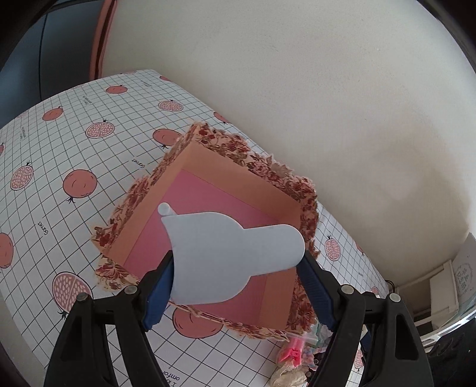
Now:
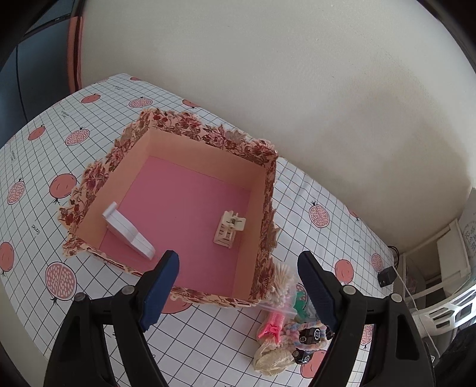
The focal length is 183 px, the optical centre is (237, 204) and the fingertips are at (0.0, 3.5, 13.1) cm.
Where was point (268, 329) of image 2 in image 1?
[290, 353]
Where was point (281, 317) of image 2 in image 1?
[301, 342]
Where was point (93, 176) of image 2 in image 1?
[137, 191]
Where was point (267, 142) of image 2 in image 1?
[309, 180]
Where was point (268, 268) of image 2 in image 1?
[310, 303]
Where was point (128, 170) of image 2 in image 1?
[163, 183]
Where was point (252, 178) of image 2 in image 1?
[284, 210]
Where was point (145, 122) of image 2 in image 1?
[191, 135]
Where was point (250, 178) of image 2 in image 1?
[282, 210]
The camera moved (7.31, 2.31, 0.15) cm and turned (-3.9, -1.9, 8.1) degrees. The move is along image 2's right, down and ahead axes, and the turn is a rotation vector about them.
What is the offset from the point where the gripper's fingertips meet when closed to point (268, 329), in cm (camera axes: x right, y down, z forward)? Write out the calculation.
In image 1: (290, 353)
Lens distortion: too large to triangulate
Depth: about 20.7 cm
Right of the camera: about 4.3 cm
Down from the camera: about 17.2 cm
Offset = (right, down, depth) - fingertips = (4.3, 17.2, 20.7) - (0.0, 3.5, 13.1) = (4.3, 13.7, 7.6) cm
Between the fingers? no
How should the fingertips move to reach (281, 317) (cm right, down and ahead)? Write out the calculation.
In image 1: (301, 342)
Lens distortion: too large to triangulate
Depth: about 21.9 cm
Right of the camera: about 6.3 cm
Down from the camera: about 16.0 cm
Offset = (right, down, depth) - fingertips = (6.3, 16.0, 21.9) - (0.0, 3.5, 13.1) = (6.3, 12.5, 8.8) cm
Between the fingers? no
